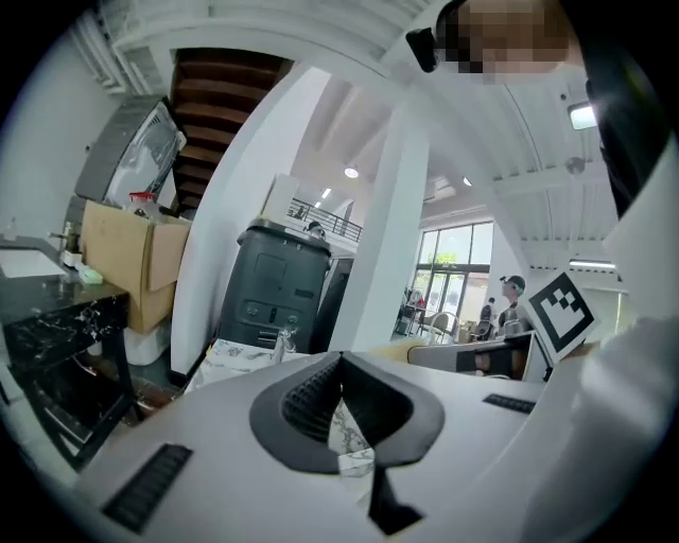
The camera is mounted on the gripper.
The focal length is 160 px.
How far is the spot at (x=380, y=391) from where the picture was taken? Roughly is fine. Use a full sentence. Looking through the camera, the spot at (x=380, y=391) is about 0.07 meters away.
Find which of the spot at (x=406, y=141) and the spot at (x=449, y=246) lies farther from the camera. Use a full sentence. Out of the spot at (x=406, y=141) and the spot at (x=449, y=246), the one further from the camera is the spot at (x=449, y=246).
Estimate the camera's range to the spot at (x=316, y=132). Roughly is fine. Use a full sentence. Along the camera's viewing axis, the spot at (x=316, y=132) is 3.54 meters out.
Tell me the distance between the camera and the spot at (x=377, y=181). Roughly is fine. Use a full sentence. The camera is separated from the spot at (x=377, y=181) by 0.91 meters.
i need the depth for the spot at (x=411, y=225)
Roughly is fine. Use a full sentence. The camera is separated from the spot at (x=411, y=225) by 0.75 meters.
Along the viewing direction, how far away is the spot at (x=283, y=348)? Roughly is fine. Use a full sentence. From the lens, the spot at (x=283, y=348) is about 0.49 meters away.
